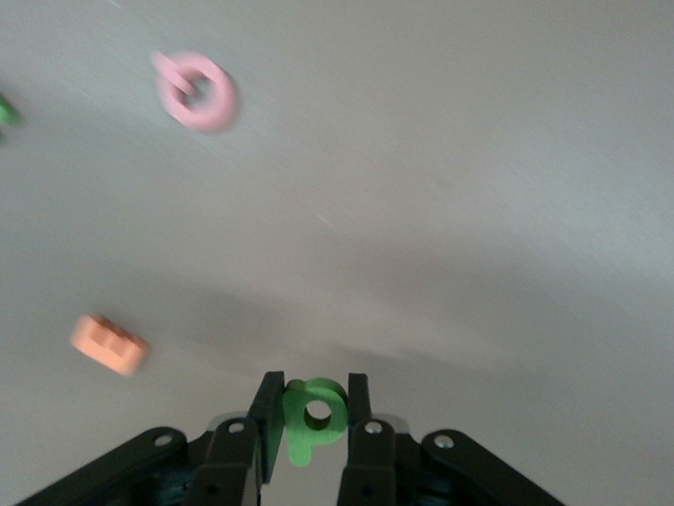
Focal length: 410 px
Input: Along the camera's optical axis, how much farther is the point at (253, 373) than the point at (193, 489)? Measure in mm. Roughly is fine. Tell me briefly.
Output: Roughly 145 mm.
Input: Along the camera's optical axis, how much farther is the point at (573, 355) than the point at (460, 434)? Measure in mm. Roughly is fine. Tell me briefly.
Output: Roughly 114 mm.
Input: what is distance between the point at (460, 434) and the point at (193, 489)
Measure in mm. Roughly is fine. Tell me briefly.
Output: About 70 mm apart.
Input: How far back from the lens is the point at (332, 69)? Measure in mm. Roughly is fine. Tell me briefly.
Output: Around 200 mm.
Input: Based on this photo, what's the distance between the point at (332, 69) and the point at (253, 373)? Measure in mm. Roughly is fine. Tell me briefly.
Output: roughly 167 mm
Input: Let me know the depth of the point at (476, 42). Measure in mm. Roughly is fine. Tell me briefly.
Output: Around 197 mm.
Input: Work out how far the point at (182, 98) is from the camera's viewpoint. Measure in mm. Roughly is fine. Answer in a sentence.
Output: That's 200 mm.
